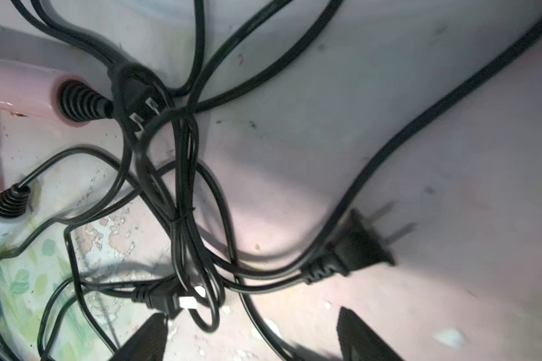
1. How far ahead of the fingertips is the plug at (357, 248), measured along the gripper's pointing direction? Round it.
1 inch more.
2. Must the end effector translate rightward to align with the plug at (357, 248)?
Yes
